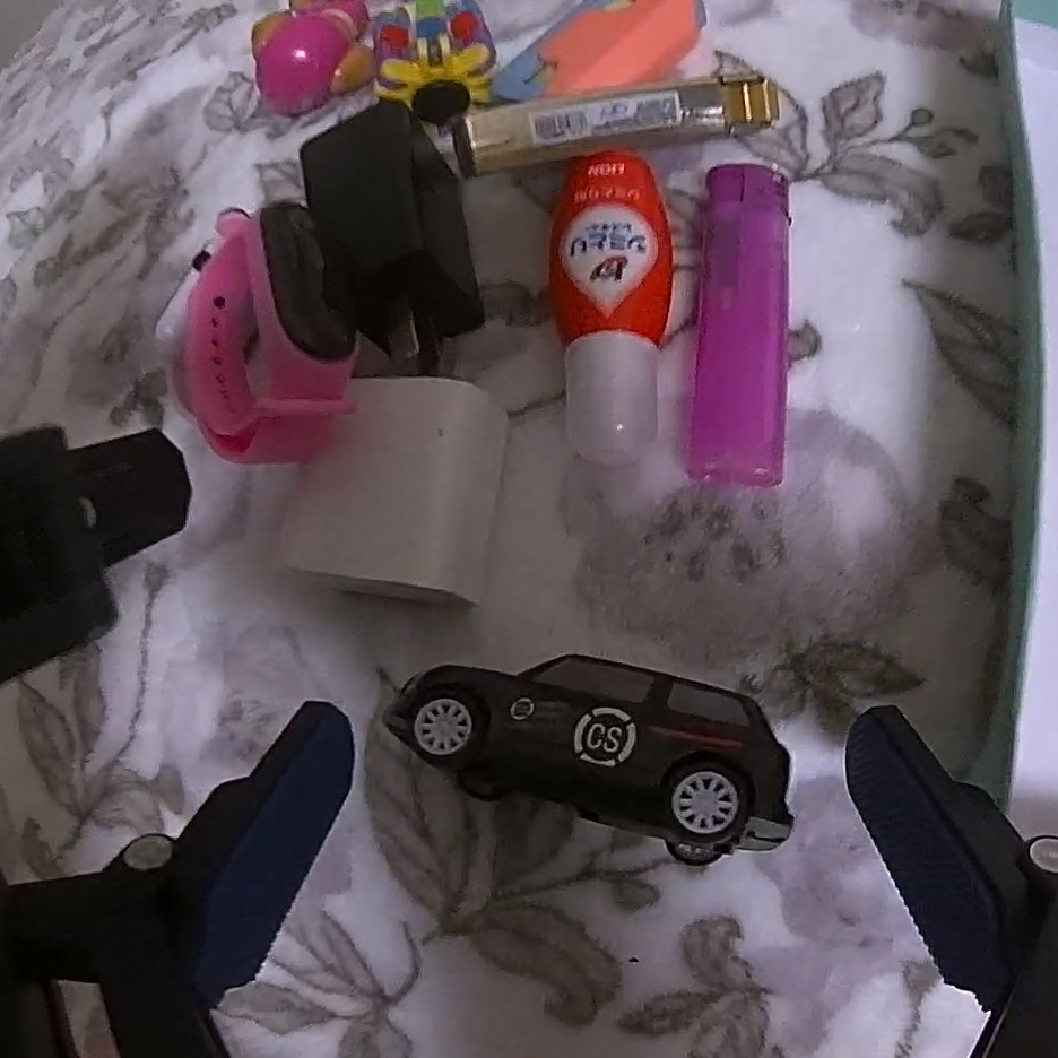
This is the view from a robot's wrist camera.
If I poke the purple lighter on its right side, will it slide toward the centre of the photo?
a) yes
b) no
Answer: a) yes
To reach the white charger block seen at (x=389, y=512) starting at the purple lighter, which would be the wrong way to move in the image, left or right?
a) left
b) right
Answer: b) right
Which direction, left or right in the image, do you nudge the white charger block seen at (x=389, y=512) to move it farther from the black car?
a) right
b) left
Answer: b) left
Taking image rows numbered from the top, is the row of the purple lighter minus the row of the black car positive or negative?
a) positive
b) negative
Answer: b) negative
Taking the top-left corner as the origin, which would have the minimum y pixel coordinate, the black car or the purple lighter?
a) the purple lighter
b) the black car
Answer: a) the purple lighter
